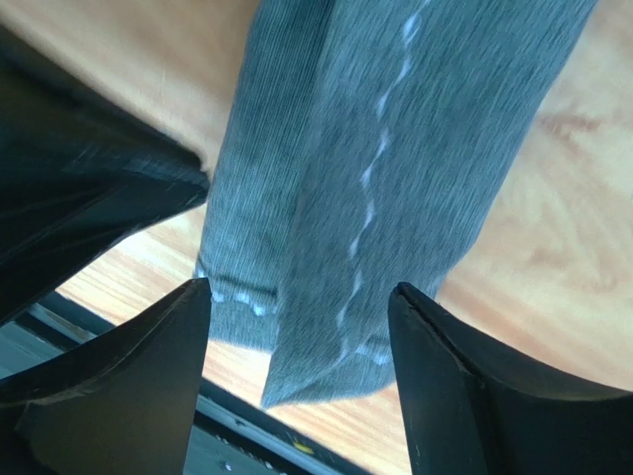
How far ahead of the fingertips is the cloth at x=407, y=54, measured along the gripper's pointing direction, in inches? ~2.0 in
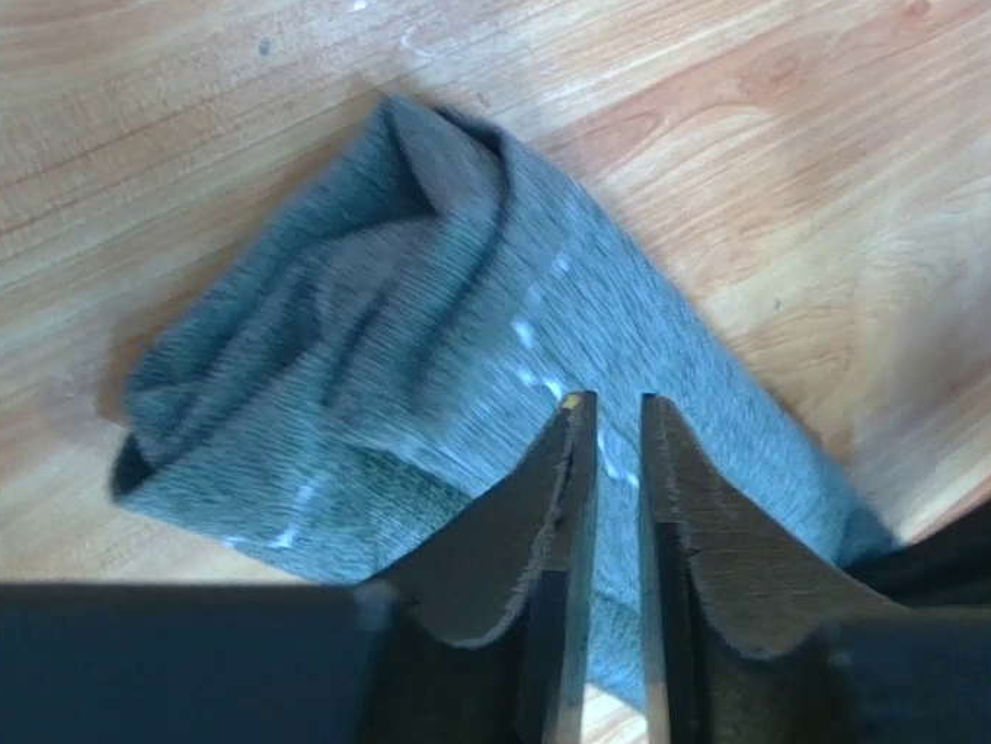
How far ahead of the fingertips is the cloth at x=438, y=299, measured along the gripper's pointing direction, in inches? ~1.5 in
